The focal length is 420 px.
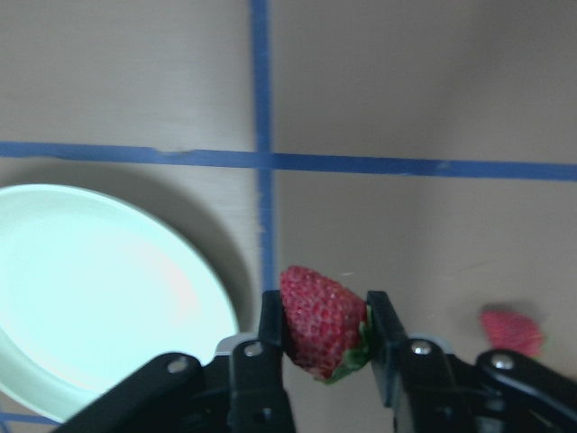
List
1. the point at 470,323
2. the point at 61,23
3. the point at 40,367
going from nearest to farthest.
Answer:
the point at 61,23
the point at 470,323
the point at 40,367

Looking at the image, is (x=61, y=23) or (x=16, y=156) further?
(x=16, y=156)

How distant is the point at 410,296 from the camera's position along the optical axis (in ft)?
0.88

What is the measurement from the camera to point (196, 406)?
10.1 cm

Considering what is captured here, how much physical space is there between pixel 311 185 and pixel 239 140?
4.8 cm

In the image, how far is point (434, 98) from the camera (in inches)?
8.55

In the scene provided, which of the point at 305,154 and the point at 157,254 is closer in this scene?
the point at 305,154

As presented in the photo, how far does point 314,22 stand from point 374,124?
0.195ft

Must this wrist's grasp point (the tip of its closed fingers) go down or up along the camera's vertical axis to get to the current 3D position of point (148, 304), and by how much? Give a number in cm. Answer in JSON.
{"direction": "down", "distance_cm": 2.1}

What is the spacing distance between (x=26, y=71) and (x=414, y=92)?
20.8 centimetres

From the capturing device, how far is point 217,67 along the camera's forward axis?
0.720 ft

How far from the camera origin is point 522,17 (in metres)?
0.20

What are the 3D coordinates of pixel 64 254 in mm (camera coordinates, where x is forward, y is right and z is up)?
(269, -148, -25)

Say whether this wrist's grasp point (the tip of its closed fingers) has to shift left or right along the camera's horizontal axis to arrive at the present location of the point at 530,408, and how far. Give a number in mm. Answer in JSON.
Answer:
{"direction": "right", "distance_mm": 40}

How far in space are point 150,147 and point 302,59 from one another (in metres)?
0.10

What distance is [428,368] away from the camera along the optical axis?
0.338ft

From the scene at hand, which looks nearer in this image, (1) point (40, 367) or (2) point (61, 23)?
(2) point (61, 23)

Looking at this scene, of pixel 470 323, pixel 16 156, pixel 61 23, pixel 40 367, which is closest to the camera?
pixel 61 23

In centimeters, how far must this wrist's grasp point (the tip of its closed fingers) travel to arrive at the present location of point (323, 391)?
17.7

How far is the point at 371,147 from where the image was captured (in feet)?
0.76

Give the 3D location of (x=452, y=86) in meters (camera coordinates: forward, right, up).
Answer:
(0.214, 0.080, 0.066)

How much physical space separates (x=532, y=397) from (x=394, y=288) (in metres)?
0.18

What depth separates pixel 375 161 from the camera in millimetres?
233

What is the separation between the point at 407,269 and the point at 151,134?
0.17 meters

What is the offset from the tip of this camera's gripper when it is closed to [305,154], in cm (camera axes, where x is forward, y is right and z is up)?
(7.6, -0.6, 7.2)

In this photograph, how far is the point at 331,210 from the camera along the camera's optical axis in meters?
0.25

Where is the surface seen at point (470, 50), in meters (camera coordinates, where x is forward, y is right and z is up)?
(0.206, 0.086, 0.081)
